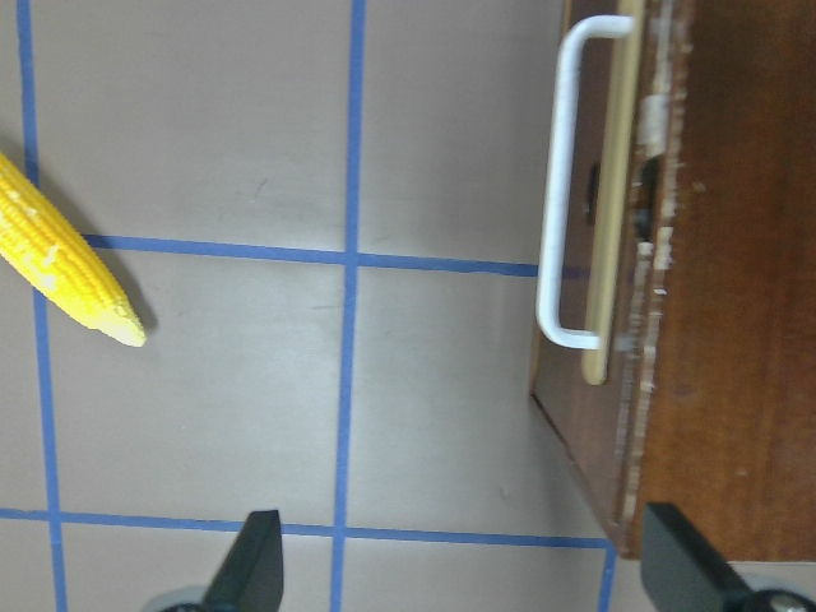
move needed by the fingertips to reach the corn, gripper frame
[1] right: 10.8 inches, down: 2.9 inches, forward: 10.3 inches [2] left: 10.8 inches, down: 2.9 inches, forward: 10.3 inches [3] left: 10.8 inches, up: 2.9 inches, forward: 10.3 inches [4] right: 10.8 inches, up: 2.9 inches, forward: 10.3 inches

3

move needed by the fingertips to reach the white handle, gripper frame
[1] left: 3.1 inches, down: 7.0 inches, forward: 5.7 inches [2] right: 3.1 inches, up: 7.0 inches, forward: 5.7 inches [3] right: 3.1 inches, down: 7.0 inches, forward: 5.7 inches [4] left: 3.1 inches, up: 7.0 inches, forward: 5.7 inches

2

